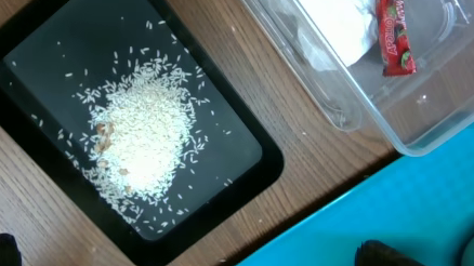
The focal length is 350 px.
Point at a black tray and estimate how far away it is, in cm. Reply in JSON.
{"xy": [78, 26], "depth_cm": 34.0}
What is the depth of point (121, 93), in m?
0.356
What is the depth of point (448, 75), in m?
0.381
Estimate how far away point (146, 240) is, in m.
0.394
